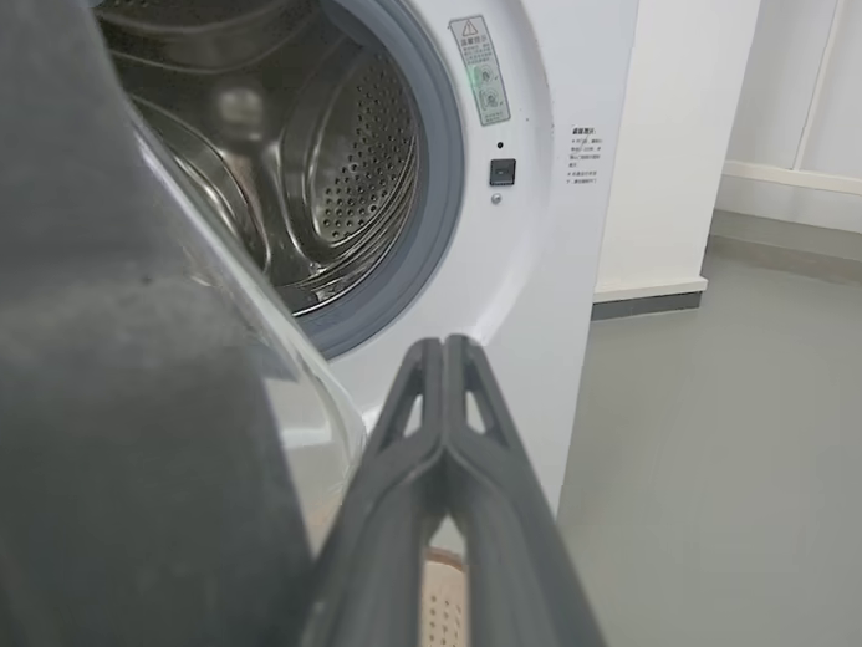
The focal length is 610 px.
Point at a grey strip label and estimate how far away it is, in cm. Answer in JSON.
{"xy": [469, 32], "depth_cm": 45.3}
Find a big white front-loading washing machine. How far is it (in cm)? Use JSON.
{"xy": [437, 213], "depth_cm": 51.0}
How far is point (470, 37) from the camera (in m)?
0.455
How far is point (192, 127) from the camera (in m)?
0.764
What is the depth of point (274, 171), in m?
0.822
